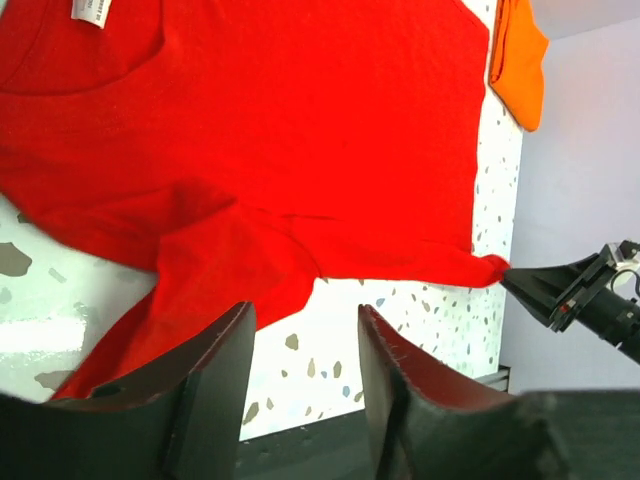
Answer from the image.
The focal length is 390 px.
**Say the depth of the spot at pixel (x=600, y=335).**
48.5 cm.

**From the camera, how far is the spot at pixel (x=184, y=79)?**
26.0 cm.

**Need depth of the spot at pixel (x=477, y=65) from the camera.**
62.0 cm.

